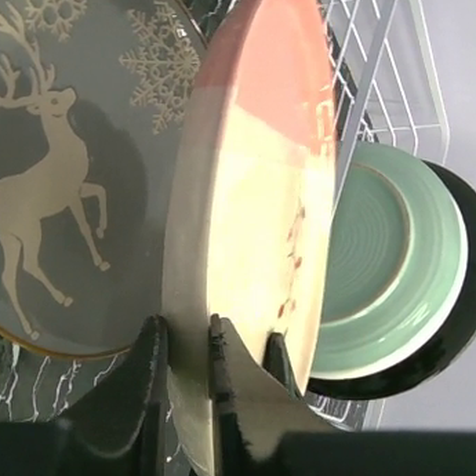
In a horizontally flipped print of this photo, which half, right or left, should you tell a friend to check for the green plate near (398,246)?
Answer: left
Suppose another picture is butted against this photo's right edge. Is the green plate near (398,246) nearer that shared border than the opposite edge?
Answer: yes
